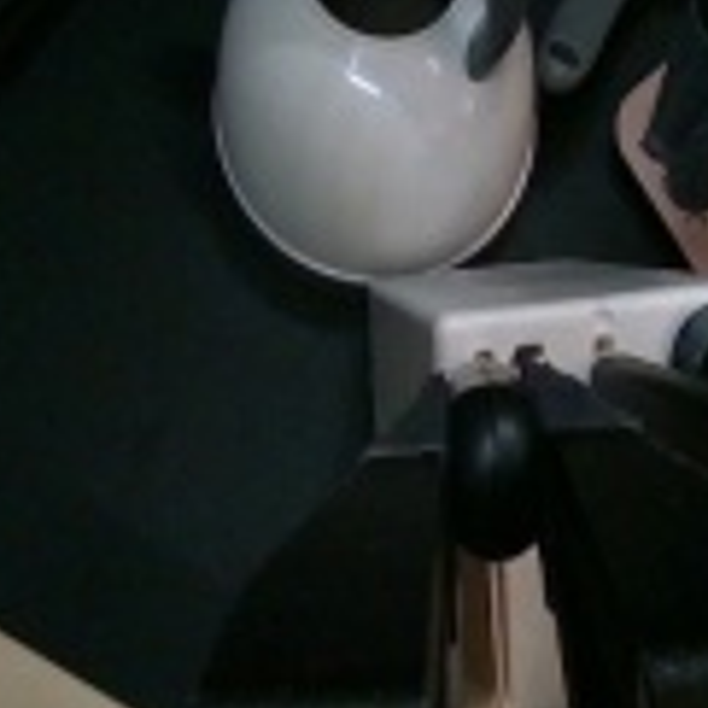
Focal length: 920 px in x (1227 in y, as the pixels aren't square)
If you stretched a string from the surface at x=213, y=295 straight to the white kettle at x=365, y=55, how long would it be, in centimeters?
8.4 centimeters.
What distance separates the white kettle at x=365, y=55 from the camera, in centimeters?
30.1 centimeters.
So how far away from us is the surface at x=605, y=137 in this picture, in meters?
0.355 meters.
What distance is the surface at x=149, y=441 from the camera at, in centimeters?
31.4 centimeters.
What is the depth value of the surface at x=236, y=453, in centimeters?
31.3 centimeters.
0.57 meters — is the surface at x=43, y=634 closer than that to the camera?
Yep.
